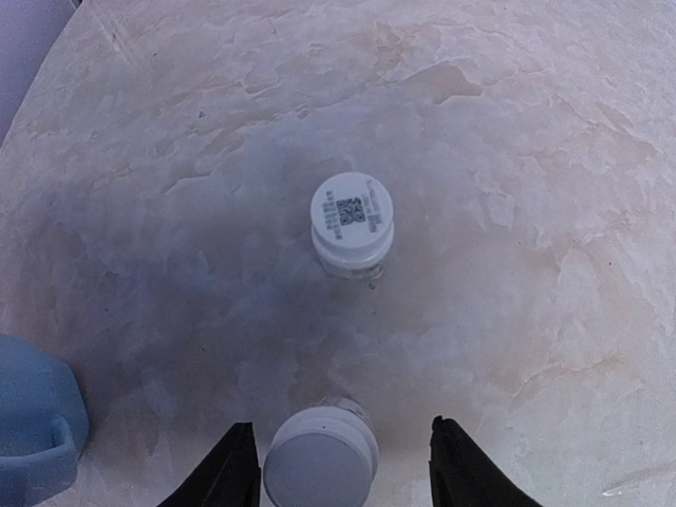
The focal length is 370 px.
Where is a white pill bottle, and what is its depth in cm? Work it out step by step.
Location: (351, 208)
Endpoints: (312, 226), (393, 226)
Apparent span = 393 - 312 = 81 px
Real span ≈ 2.5 cm
Distance from the camera = focal length * real span / apparent span = 370 * 2.5 / 81 = 11.4 cm
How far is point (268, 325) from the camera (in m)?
0.155
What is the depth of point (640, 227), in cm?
15.4
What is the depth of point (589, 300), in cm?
14.7
